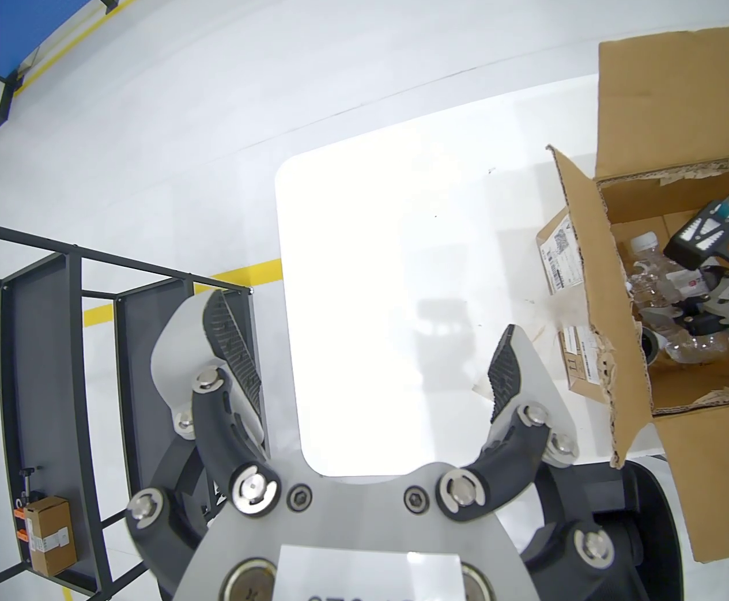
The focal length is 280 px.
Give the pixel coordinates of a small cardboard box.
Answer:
(46, 536)

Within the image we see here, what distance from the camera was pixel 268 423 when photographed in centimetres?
112.0

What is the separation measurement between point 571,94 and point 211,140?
1573 mm

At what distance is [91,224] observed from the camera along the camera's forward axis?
155.0 cm

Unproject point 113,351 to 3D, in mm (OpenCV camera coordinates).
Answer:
(-1358, 276, 1382)

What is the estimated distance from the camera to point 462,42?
1.17 metres

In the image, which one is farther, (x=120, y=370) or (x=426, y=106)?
(x=426, y=106)

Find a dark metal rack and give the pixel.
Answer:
(49,365)

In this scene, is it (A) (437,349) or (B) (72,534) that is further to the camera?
(B) (72,534)

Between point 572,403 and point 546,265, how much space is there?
19.8cm

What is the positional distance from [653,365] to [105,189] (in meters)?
2.43

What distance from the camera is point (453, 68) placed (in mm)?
1161

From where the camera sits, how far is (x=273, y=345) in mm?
1171

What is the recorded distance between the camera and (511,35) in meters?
1.12

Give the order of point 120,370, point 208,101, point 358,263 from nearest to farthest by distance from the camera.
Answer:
point 358,263 → point 120,370 → point 208,101

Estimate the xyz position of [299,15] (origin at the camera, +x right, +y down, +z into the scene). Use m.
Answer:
(-0.342, -1.510, 1.377)

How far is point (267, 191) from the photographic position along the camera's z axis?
1.27m

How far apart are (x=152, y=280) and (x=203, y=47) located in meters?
1.40

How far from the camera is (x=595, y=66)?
1.03 meters
